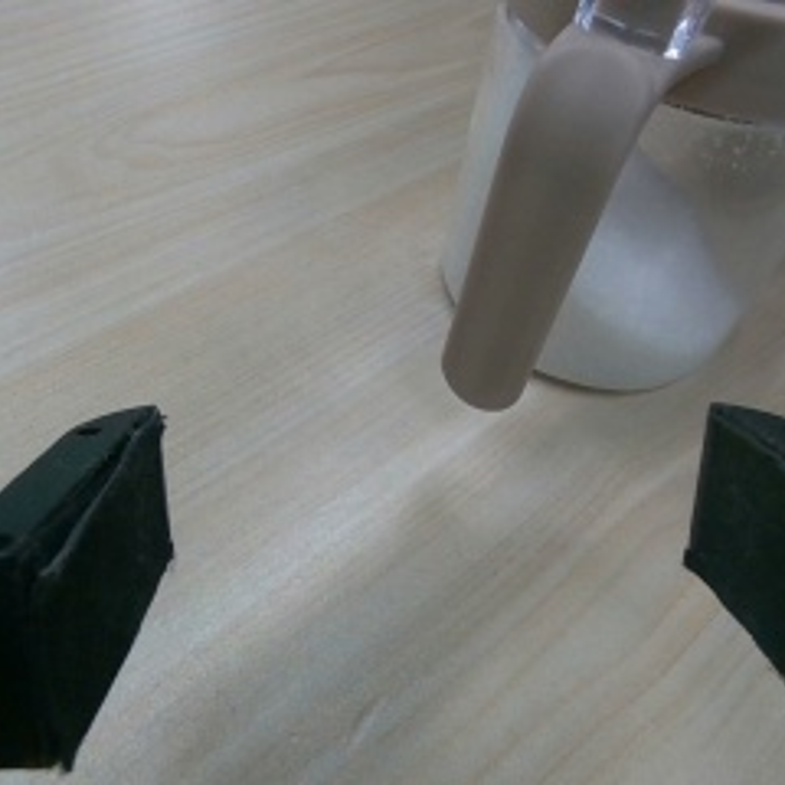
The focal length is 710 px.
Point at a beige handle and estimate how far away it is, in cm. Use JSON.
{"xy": [600, 80], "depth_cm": 9.9}
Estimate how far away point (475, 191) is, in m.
0.168
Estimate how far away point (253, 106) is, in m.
0.247
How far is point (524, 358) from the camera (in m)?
0.130
